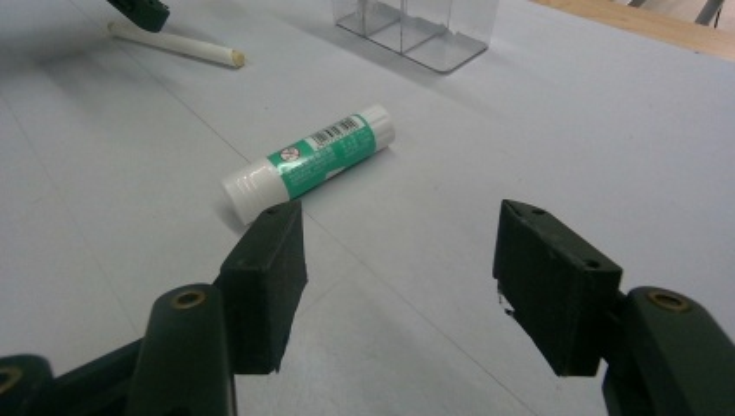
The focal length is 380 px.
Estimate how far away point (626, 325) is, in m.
0.07
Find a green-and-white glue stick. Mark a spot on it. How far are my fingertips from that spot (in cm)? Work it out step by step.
Where the fingertips would meet: pixel (396, 236), depth ≈ 11.2 cm
Green-and-white glue stick: pixel (312, 156), depth ≈ 19.1 cm
Forward = object depth - fingertip depth = 19.1 - 11.2 = 7.9 cm
Right of the fingertips ≈ -3.6 cm
Down from the fingertips ≈ -3.4 cm
Distance = sqrt(forward^2 + right^2 + down^2) = sqrt(7.9^2 + (-3.6)^2 + (-3.4)^2) = 9.3 cm
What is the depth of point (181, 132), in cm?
24.5
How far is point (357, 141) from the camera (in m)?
0.20
